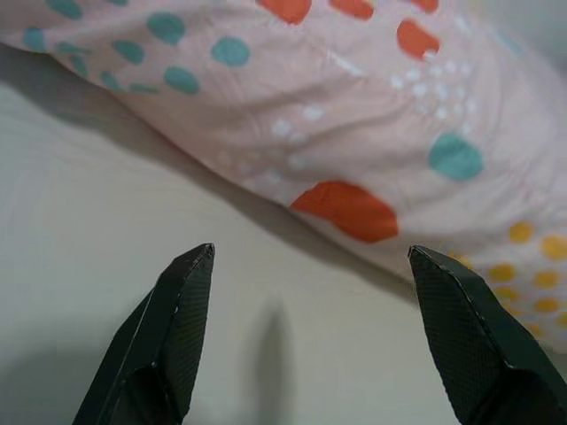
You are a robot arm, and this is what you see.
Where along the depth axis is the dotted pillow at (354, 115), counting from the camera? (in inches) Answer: ~6.6 inches
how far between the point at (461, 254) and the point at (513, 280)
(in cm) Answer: ~3.6 centimeters
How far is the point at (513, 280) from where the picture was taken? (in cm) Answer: ~19.9 centimeters
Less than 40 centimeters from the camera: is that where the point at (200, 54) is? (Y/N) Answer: Y
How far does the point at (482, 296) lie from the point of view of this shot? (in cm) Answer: ~7.9 centimeters
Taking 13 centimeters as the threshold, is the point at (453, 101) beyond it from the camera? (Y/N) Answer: Y
